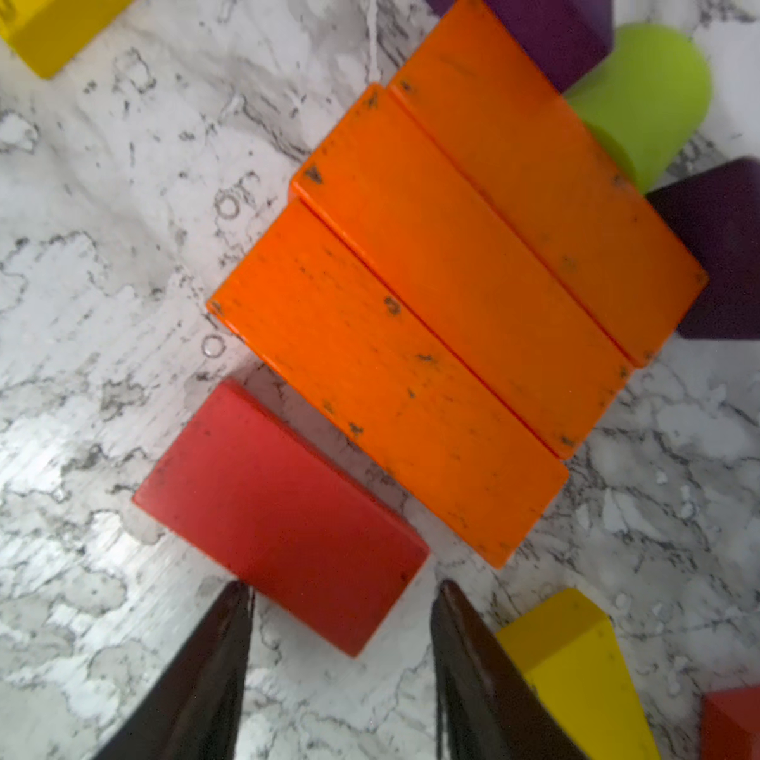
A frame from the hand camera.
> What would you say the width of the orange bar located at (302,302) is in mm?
28 millimeters
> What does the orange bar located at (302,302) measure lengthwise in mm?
87 millimeters
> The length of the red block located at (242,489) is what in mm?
58 millimeters
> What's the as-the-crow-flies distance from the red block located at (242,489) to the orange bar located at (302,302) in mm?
38 millimeters
